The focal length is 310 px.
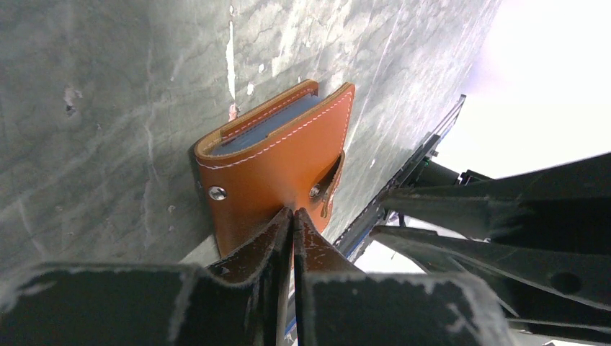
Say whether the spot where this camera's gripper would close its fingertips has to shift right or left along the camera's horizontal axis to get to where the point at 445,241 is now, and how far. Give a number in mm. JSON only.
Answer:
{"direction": "right", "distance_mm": 74}

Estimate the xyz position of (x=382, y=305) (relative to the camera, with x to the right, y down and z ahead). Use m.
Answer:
(0.008, 0.013, 0.032)

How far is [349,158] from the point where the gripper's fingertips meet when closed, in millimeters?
105

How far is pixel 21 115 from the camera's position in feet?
0.210

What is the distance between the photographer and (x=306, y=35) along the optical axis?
0.424 ft

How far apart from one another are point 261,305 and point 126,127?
0.059 m

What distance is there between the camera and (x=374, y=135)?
26.8cm

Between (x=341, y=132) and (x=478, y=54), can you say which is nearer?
(x=341, y=132)

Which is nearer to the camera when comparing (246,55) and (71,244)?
(71,244)

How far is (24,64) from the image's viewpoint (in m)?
0.061

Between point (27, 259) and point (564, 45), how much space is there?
2.412 feet

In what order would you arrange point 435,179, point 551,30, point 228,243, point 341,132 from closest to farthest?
point 228,243
point 341,132
point 435,179
point 551,30

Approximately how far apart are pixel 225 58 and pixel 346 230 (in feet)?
0.875

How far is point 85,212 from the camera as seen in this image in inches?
3.34

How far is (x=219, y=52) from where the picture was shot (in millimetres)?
98

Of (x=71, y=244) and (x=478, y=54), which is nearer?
(x=71, y=244)

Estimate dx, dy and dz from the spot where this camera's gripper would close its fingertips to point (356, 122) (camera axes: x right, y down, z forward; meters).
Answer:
(0.042, -0.054, 0.069)

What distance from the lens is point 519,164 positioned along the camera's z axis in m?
0.669

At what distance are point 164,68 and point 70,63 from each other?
0.023m

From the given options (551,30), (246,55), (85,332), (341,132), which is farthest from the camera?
(551,30)

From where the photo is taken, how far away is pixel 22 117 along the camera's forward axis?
0.064 metres

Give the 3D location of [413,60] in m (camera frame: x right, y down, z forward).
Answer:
(0.091, -0.097, 0.261)

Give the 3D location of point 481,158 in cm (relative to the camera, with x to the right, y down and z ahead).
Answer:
(41.0, -3.7, 71.6)

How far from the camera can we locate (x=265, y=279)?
72 mm

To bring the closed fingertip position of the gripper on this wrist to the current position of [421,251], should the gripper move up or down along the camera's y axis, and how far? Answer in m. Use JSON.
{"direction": "down", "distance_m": 0.023}

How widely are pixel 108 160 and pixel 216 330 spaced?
6.2cm

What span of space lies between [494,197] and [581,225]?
0.035 metres
